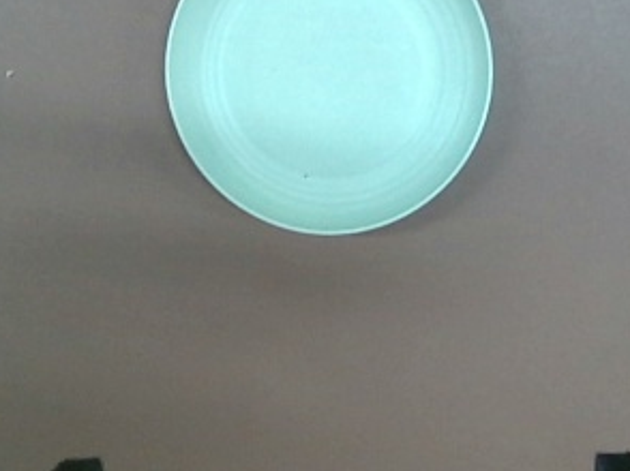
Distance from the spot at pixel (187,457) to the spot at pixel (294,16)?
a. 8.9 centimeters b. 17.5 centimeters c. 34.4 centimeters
c.
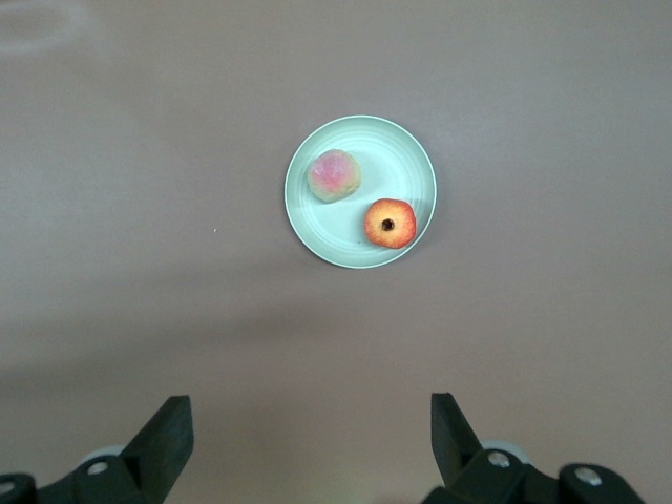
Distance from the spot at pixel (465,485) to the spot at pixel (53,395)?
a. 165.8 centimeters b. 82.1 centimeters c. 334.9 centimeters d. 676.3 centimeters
b.
